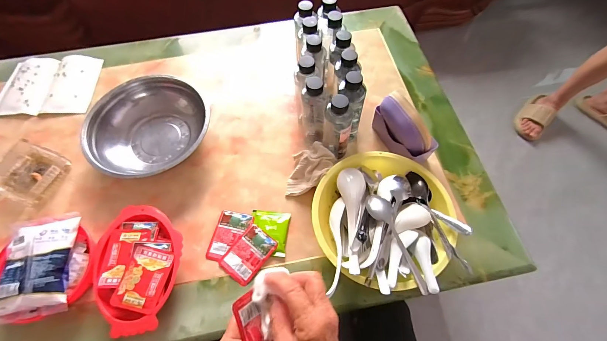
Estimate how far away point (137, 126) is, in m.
0.610
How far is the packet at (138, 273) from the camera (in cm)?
50.8
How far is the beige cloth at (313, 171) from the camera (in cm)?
61.7
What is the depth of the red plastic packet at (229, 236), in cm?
58.0
